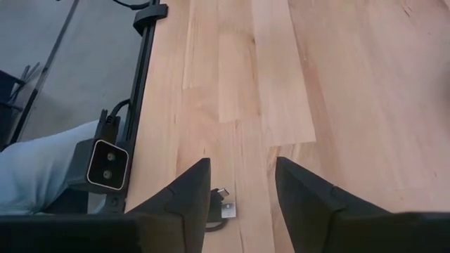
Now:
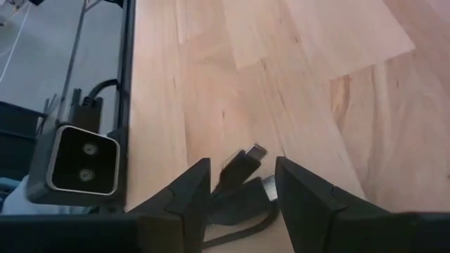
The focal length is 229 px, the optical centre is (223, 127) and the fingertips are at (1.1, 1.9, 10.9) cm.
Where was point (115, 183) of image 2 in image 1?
[123, 181]
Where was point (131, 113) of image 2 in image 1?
[138, 131]
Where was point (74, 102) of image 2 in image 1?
[102, 120]
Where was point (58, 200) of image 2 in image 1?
[89, 189]
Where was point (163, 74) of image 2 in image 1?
[167, 109]
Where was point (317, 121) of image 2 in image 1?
[257, 173]
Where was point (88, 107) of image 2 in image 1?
[110, 124]
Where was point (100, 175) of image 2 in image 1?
[114, 175]
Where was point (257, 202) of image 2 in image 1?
[216, 215]
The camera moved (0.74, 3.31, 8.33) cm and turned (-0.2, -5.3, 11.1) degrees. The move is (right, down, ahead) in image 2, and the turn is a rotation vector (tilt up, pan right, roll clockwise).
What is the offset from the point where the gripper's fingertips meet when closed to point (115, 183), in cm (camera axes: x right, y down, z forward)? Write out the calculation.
Same point in image 1: (123, 181)
Lens distortion: small
Without the rotation = (123, 181) rotated by (0.2, 5.3, -11.1) degrees = (159, 194)
Parallax in x = 159 - 115 = 44 px
Pixels from centre = 159 - 223 = -64 px
Depth = (focal length × move right - pixels from centre × move ahead) / parallax = (229 × 0.74 - (-64) × 8.33) / 44 = (169.46 - (-533.12)) / 44 = 702.58 / 44 = 16.0 cm
Right of the camera = (x - centre x) × depth / focal length = (115 - 223) × 16.0 / 229 = -7.5 cm
Down from the camera = (y - centre y) × depth / focal length = (183 - 127) × 16.0 / 229 = 3.9 cm
Offset = (right, down, depth) - fingertips = (-7.5, 3.9, 16.0) - (1.1, 1.9, 10.9) = (-8.6, 2.0, 5.1) cm
Would the fingertips close on that exact spot? no
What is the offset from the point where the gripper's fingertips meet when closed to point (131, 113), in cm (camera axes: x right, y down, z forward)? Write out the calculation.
Same point in image 1: (138, 131)
Lens distortion: small
Without the rotation = (138, 131) rotated by (0.2, 5.3, -11.1) degrees = (163, 144)
Parallax in x = 163 - 131 = 32 px
Pixels from centre = 163 - 223 = -60 px
Depth = (focal length × move right - pixels from centre × move ahead) / parallax = (229 × 0.74 - (-60) × 8.33) / 32 = (169.46 - (-499.8)) / 32 = 669.26 / 32 = 20.9 cm
Right of the camera = (x - centre x) × depth / focal length = (131 - 223) × 20.9 / 229 = -8.4 cm
Down from the camera = (y - centre y) × depth / focal length = (113 - 127) × 20.9 / 229 = -1.3 cm
Offset = (right, down, depth) - fingertips = (-8.4, -1.3, 20.9) - (1.1, 1.9, 10.9) = (-9.5, -3.2, 10.0) cm
Would the fingertips close on that exact spot? no
